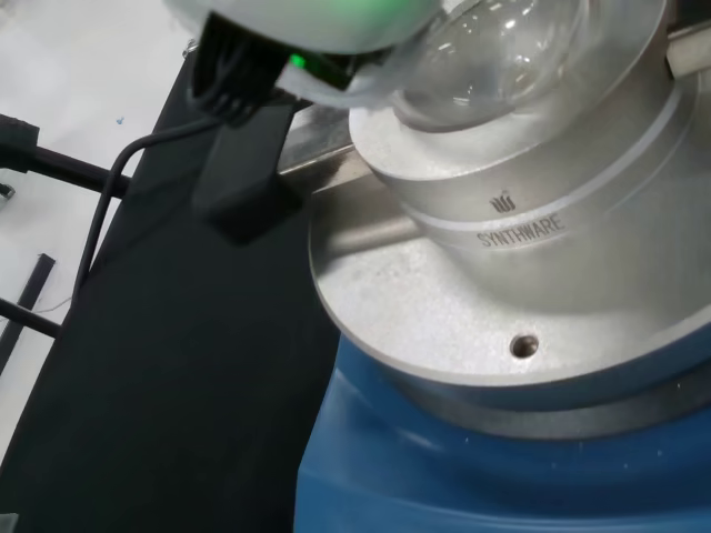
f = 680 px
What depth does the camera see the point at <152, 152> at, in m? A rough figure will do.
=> 0.55 m
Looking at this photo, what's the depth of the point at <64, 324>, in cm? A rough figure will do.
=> 47 cm
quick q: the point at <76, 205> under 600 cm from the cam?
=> Yes
